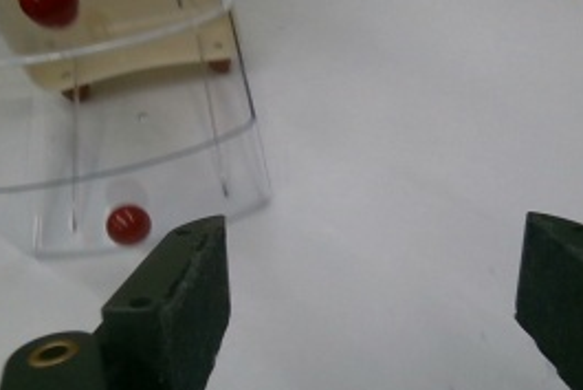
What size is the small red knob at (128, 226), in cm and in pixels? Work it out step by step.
True size ≈ 1.6 cm
Edges: (128, 206), (128, 245)
Size in pixels = 245 - 206 = 39 px
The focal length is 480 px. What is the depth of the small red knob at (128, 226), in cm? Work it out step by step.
Depth = focal length × true size / size in pixels = 480 × 1.6 / 39 = 19.7 cm
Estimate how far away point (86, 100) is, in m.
0.305
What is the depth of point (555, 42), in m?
0.319
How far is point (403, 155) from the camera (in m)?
0.257
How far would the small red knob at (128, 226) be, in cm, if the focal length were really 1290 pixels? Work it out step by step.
Depth = focal length × true size / size in pixels = 1290 × 1.6 / 39 = 52.9 cm
